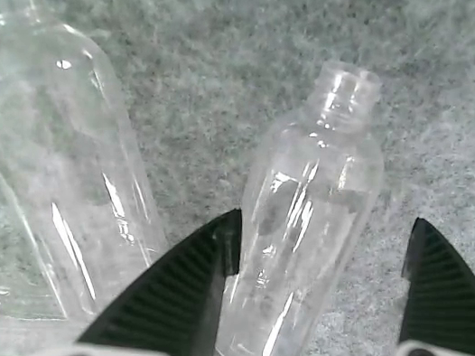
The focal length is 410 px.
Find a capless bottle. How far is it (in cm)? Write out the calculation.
Pixel: (304, 213)
Edge pixels: (243, 193), (354, 241)
Size in pixels = √((354 − 243)² + (241 − 193)²) = 121 px
True size ≈ 5.1 cm
Distance = focal length × true size ÷ size in pixels = 410 × 5.1 ÷ 121 = 17.3 cm
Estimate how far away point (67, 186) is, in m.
0.167
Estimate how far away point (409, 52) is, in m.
0.134
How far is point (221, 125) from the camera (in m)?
0.149
